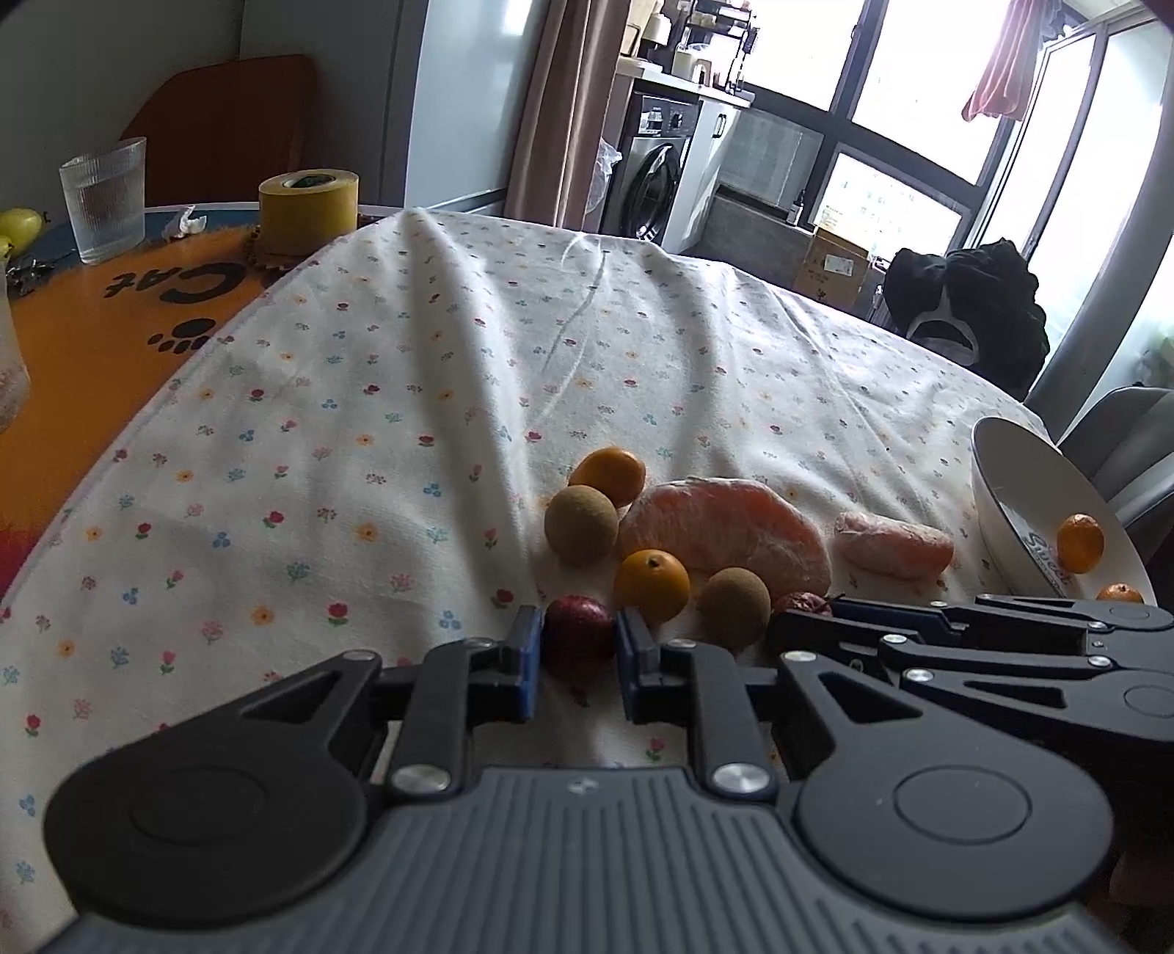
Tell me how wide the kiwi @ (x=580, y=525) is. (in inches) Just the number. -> 1.1
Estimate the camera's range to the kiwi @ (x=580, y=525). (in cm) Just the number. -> 18.8
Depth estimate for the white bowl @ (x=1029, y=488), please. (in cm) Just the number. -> 30.5
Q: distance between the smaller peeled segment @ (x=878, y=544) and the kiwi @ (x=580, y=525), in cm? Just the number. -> 13.8
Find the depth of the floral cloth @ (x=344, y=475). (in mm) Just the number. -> 200
